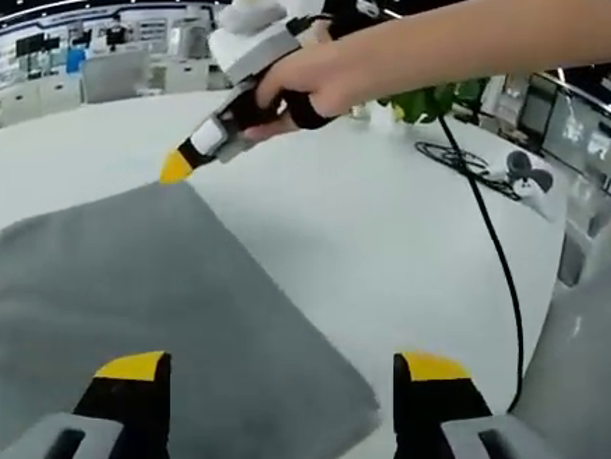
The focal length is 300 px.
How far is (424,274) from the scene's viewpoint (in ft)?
0.981

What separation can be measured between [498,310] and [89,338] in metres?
0.384

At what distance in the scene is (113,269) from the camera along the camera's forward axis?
22.9cm

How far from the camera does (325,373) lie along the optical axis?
0.188m

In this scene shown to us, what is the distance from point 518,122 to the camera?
4.810 meters

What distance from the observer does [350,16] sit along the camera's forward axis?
1342mm

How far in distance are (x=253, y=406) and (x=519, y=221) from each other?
1.870 feet

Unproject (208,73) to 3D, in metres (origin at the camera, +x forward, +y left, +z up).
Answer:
(2.387, 0.898, 1.461)

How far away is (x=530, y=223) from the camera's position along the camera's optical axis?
48.1 cm

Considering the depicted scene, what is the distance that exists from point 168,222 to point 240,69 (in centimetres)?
18.0

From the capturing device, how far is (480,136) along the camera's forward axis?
1233 mm

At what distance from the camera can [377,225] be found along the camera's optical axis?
36.8 centimetres

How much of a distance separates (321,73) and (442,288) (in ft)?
0.782

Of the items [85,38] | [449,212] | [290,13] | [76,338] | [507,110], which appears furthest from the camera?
[507,110]

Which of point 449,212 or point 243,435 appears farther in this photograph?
point 449,212

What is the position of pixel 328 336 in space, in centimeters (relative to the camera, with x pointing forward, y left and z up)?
(21.6, -1.8, -8.2)

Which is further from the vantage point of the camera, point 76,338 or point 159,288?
point 159,288

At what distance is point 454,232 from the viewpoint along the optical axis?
1.268ft

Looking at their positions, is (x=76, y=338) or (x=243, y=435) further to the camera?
(x=76, y=338)

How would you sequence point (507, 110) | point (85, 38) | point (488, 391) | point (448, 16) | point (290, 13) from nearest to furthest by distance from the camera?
point (448, 16) < point (488, 391) < point (290, 13) < point (85, 38) < point (507, 110)

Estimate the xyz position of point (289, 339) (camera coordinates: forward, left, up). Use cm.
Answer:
(20.7, 1.1, -8.1)

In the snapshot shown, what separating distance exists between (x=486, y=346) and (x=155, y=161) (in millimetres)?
510

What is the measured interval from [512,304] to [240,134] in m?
0.348
